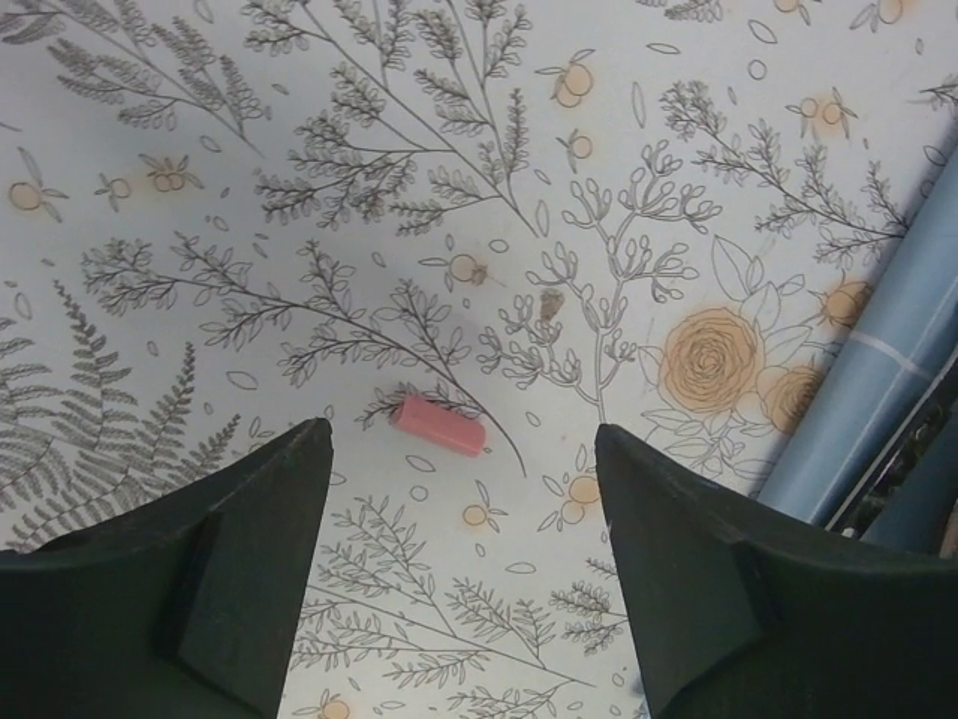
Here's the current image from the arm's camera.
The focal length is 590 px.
Q: Question for the scene: gripper goes 0.076 m ahead in its facing direction — is the pink cap at <460, 433> still beyond it? (Y/N)
A: N
